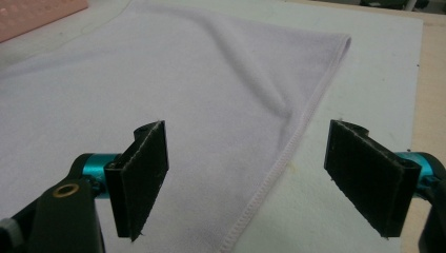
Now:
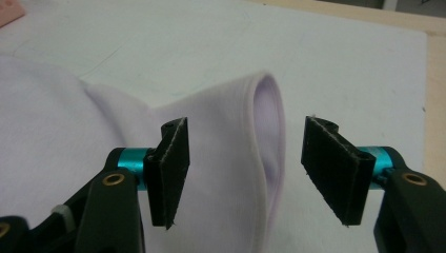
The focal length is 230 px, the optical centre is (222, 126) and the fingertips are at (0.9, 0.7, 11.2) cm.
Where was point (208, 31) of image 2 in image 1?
[239, 17]
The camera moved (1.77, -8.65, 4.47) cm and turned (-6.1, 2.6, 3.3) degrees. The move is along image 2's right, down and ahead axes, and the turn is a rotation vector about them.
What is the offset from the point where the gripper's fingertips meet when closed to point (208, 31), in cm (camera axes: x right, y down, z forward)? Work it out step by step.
In image 1: (239, 17)
Lens distortion: small
Without the rotation = (239, 17) rotated by (6.1, -2.6, -3.3) degrees = (222, -15)
Disparity in y = -15 - 31 = -46 px
Pixels from centre = -15 - 126 = -141 px
Depth = (focal length · move down - pixels from centre · move ahead) / disparity = (230 · (-8.65) - (-141) · 4.47) / (-46) = (-1989.5 - (-630.27)) / (-46) = -1359.23 / (-46) = 29.5 cm
Right of the camera = (x - centre x) · depth / focal length = (208 - 222) · 29.5 / 230 = -1.8 cm
Down from the camera = (y - centre y) · depth / focal length = (31 - 126) · 29.5 / 230 = -12.2 cm
From the fingertips = (right, down, depth) - fingertips = (-1.8, -12.2, 29.5) - (0.9, 0.7, 11.2) = (-2.7, -12.9, 18.3) cm
Between the fingers? no
